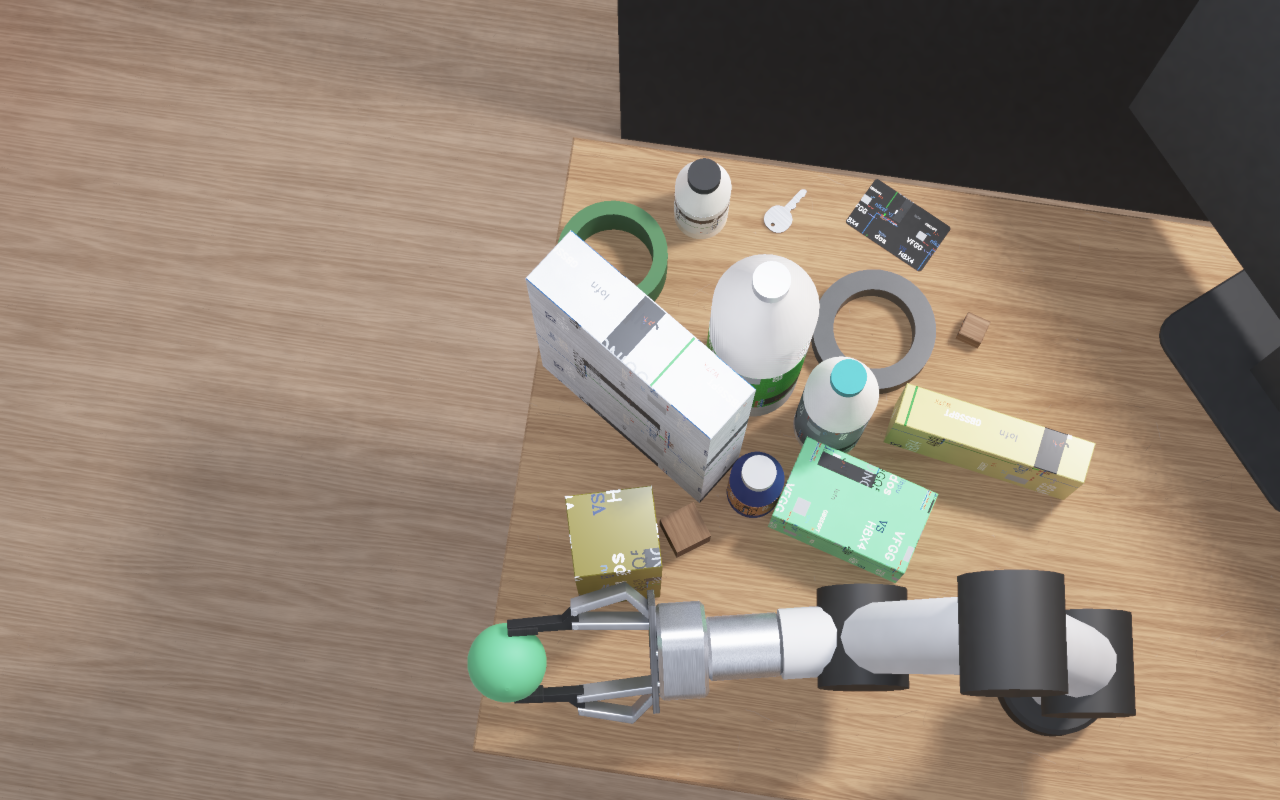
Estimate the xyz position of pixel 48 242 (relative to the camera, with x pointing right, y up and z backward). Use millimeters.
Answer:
(-830, 221, -2861)

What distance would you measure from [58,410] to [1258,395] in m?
1.655

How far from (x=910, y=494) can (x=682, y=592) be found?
0.742 feet

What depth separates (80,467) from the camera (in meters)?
2.792

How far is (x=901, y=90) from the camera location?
8.415 ft

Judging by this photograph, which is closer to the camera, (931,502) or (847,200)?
(931,502)

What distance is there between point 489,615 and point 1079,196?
1003mm

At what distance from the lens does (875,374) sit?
187.5 centimetres

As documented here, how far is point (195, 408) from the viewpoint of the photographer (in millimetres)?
2810

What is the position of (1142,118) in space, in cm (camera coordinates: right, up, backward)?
(46.0, 25.8, -186.7)

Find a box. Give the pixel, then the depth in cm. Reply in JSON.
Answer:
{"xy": [853, 510], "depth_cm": 180.5}

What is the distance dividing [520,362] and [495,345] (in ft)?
0.140

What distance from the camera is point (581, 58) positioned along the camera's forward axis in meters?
2.920

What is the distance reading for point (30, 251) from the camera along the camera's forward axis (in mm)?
2858

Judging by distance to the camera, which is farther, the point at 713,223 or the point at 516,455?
the point at 516,455

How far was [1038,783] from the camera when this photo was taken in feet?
5.968

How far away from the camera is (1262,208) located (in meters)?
1.746

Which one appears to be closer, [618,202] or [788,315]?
[788,315]
